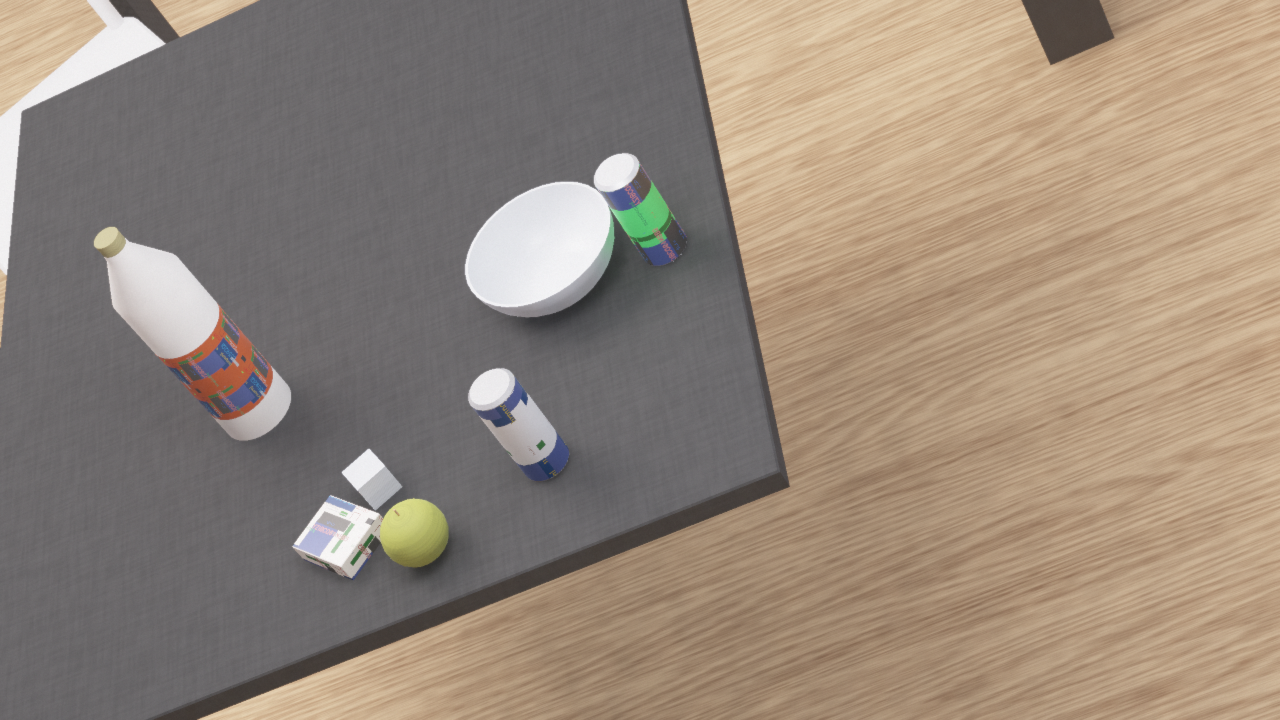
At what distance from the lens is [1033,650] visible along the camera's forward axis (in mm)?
3212

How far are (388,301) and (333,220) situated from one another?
19.1 centimetres

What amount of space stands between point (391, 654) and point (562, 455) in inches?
46.13

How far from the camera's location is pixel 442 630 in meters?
3.679

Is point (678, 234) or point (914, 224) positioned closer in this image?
point (678, 234)

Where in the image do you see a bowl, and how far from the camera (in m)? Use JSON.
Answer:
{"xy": [542, 250], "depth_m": 2.835}

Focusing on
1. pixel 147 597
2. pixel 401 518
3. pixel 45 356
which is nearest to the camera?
pixel 401 518

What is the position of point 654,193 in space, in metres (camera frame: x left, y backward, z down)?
(-0.016, -2.687, -0.178)

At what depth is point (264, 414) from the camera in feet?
9.325

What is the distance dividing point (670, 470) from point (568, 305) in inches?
10.70

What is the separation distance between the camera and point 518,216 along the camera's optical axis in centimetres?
283.4

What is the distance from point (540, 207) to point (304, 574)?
49.3 centimetres

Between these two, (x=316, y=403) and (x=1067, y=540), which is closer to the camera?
(x=316, y=403)

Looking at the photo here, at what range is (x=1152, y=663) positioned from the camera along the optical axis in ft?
10.249

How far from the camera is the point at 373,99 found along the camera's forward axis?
124.75 inches

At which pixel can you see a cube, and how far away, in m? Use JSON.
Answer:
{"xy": [372, 479], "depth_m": 2.679}

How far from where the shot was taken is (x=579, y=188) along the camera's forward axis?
2.796 m

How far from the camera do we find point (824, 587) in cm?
342.2

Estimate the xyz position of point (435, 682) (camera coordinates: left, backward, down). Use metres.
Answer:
(0.295, -3.622, 0.465)
